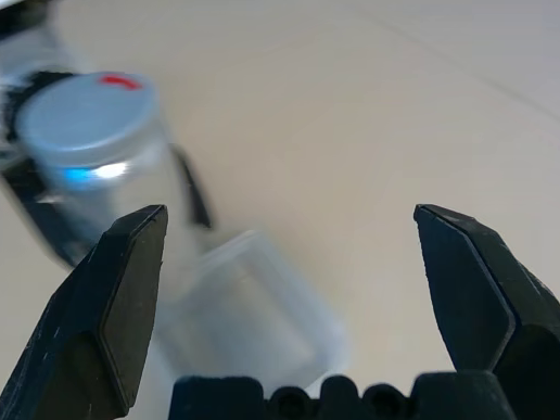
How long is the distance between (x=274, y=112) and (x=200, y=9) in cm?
26.1

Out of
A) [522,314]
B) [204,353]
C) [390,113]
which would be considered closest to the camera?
[522,314]

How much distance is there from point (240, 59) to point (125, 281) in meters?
0.450

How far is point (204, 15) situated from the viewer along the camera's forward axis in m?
0.571

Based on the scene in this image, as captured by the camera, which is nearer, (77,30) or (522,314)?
(522,314)

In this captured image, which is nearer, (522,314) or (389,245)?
(522,314)

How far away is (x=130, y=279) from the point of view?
9.3 centimetres

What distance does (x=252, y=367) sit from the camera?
268 mm

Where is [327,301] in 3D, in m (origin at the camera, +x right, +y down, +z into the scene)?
(0.032, 0.062, 0.296)

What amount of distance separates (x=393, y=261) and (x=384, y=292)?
28 mm

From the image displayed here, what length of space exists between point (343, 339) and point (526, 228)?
17.5 centimetres

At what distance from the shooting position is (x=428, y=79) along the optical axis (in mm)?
470

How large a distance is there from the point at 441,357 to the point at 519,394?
0.208 m

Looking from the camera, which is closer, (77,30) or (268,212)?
(268,212)

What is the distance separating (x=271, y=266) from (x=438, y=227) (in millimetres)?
202

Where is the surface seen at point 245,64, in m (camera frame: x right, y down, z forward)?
(-0.040, -0.169, 0.489)

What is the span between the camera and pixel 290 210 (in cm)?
34.7

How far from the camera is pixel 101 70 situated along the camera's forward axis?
0.478m

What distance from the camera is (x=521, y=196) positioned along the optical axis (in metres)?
0.360

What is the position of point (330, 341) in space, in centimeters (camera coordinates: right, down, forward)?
(3.2, 8.4, 27.9)

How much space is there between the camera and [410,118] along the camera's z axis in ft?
1.394

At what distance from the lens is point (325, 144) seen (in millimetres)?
399

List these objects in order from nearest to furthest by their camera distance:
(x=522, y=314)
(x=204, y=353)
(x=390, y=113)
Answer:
1. (x=522, y=314)
2. (x=204, y=353)
3. (x=390, y=113)
